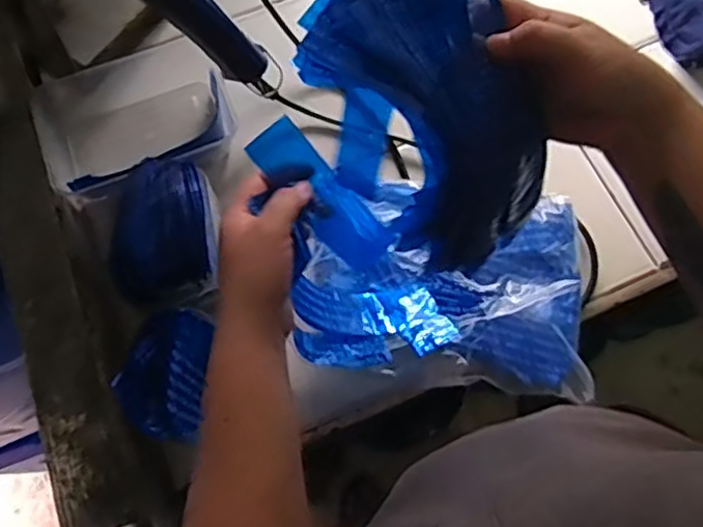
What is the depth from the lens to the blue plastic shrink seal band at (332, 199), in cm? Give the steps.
Opposite edges: (260, 133), (377, 264)
Physical size across the line of sight ≈ 12.2 cm
Apparent size = √((377 - 260)² + (264 - 133)²) = 176 px
Focal length ≈ 650 px
Depth = focal length · physical size / apparent size = 650 · 12.2 / 176 = 45.1 cm
